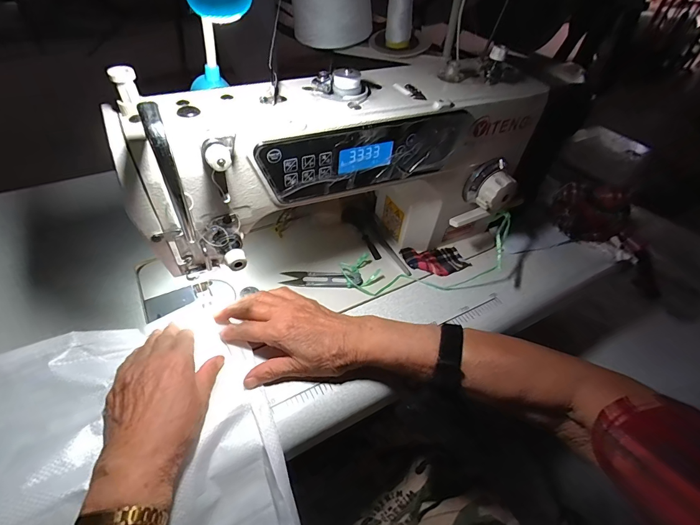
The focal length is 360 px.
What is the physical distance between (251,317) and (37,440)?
0.19 meters

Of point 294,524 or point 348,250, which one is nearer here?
point 294,524

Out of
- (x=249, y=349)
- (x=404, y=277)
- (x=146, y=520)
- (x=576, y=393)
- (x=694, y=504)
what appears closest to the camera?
(x=694, y=504)

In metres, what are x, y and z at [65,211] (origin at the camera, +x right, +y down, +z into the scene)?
(-0.390, -0.070, 0.494)

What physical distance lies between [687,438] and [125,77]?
0.44 m

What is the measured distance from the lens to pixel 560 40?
1415 millimetres

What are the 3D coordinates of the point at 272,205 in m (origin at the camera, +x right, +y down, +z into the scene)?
(-0.070, -0.051, 0.325)

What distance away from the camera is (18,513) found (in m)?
0.25

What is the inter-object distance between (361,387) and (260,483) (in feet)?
0.41

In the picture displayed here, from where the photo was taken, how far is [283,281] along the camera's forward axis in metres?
0.45

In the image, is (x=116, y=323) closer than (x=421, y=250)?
Yes

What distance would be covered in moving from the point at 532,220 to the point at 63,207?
66.3cm

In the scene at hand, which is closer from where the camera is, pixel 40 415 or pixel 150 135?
pixel 150 135

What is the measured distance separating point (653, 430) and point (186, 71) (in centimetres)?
227.7

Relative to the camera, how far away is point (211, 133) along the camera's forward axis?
0.26m

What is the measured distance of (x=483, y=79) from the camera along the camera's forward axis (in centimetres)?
36.6

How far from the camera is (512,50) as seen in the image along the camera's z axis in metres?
1.69

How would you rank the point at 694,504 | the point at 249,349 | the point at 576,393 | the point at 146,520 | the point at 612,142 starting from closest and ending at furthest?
the point at 694,504
the point at 146,520
the point at 576,393
the point at 249,349
the point at 612,142

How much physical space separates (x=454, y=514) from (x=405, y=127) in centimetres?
44.3

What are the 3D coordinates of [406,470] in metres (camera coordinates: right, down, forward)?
(0.076, 0.284, 0.491)

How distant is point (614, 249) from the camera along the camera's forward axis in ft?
1.61

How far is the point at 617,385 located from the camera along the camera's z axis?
0.29m

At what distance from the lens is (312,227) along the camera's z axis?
0.51 metres
